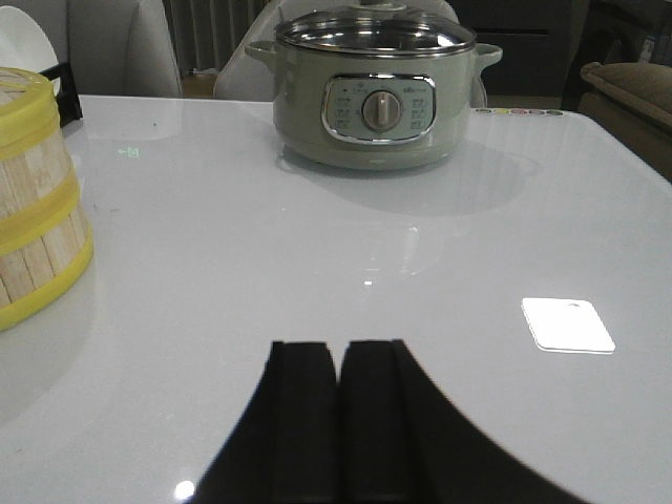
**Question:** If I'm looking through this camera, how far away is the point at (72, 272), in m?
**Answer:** From the lens, the point at (72, 272) is about 0.409 m away.

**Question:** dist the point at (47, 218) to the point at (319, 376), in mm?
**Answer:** Taking depth into account, the point at (47, 218) and the point at (319, 376) are 345 mm apart.

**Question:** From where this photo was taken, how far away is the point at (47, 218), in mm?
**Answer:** From the viewpoint of this photo, the point at (47, 218) is 379 mm away.

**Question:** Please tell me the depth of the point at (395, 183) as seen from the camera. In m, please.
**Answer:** The camera sees the point at (395, 183) at a depth of 0.596 m.

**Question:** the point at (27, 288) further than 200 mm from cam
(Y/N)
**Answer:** Y

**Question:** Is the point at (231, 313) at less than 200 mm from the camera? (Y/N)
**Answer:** N

